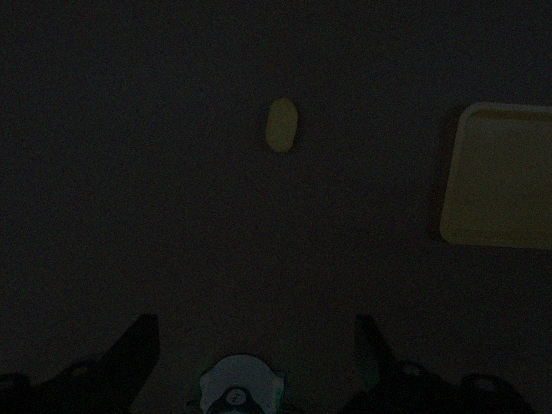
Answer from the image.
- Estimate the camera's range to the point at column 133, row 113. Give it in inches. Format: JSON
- {"estimate_in": 24.5}
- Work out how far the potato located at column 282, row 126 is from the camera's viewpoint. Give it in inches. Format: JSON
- {"estimate_in": 22.1}
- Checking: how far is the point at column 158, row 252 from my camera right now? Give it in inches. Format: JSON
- {"estimate_in": 27.0}
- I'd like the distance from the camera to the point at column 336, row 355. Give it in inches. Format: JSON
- {"estimate_in": 28.7}
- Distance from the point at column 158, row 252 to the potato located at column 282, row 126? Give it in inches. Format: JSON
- {"estimate_in": 14.3}
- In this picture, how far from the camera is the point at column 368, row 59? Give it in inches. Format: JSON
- {"estimate_in": 23.2}
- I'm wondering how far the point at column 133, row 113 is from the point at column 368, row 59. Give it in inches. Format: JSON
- {"estimate_in": 17.4}
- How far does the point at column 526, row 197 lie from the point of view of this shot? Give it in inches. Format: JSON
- {"estimate_in": 24.9}
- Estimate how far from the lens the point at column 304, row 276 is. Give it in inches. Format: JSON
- {"estimate_in": 27.1}
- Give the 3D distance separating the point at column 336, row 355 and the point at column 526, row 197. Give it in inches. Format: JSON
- {"estimate_in": 19.5}
